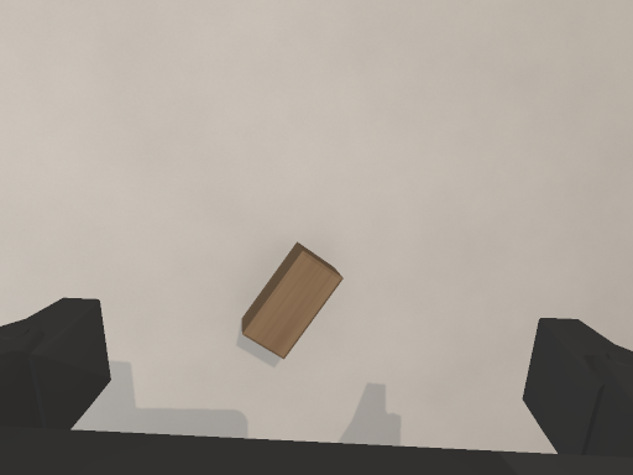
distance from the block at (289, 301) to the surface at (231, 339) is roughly 0.039 meters
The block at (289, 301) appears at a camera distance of 0.174 meters.
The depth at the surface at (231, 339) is 0.193 meters.
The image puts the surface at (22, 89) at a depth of 0.160 meters.
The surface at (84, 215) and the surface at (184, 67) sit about 0.071 meters from each other.
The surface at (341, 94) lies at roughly 0.181 meters from the camera.
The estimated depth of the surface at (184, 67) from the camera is 0.168 meters.
